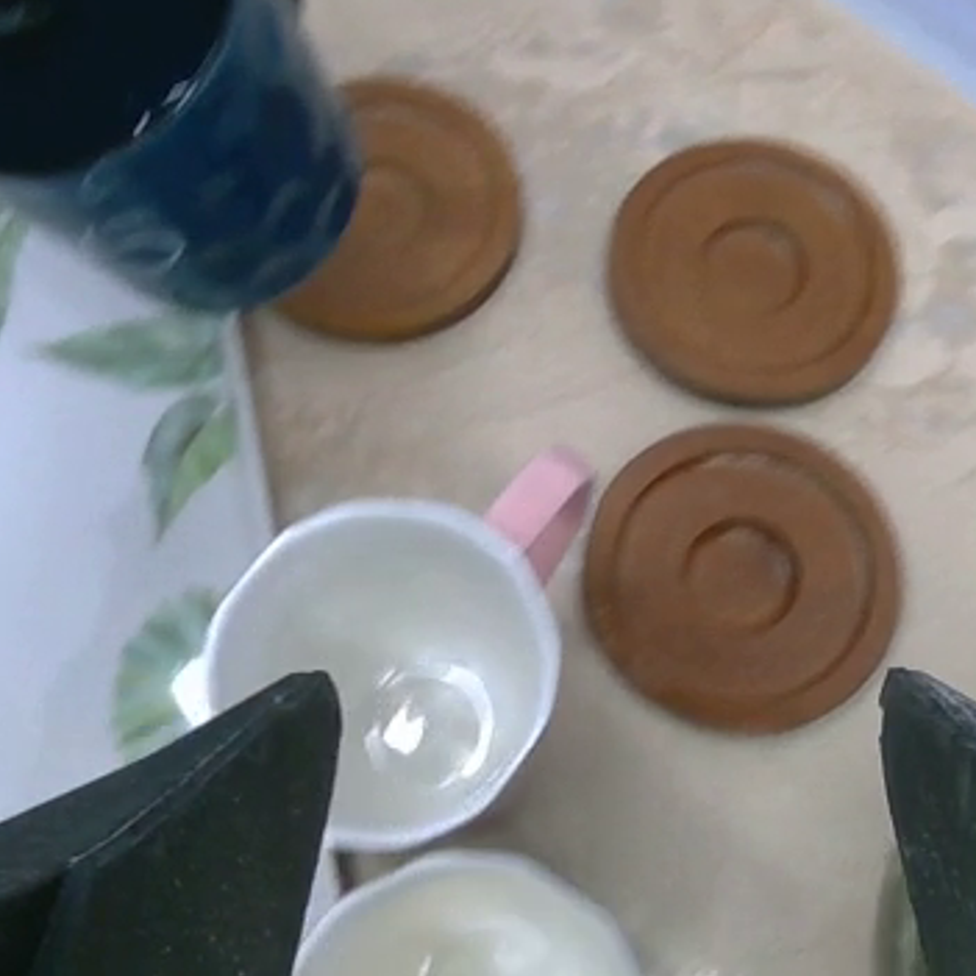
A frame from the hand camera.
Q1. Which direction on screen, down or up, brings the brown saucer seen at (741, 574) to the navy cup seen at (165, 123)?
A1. up

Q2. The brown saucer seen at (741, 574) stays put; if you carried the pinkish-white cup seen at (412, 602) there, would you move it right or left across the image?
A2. right

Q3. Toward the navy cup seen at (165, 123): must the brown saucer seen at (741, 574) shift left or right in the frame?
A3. left

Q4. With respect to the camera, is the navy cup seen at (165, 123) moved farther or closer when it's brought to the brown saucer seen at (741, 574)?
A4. farther

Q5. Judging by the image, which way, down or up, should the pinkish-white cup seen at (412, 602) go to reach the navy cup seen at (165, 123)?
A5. up

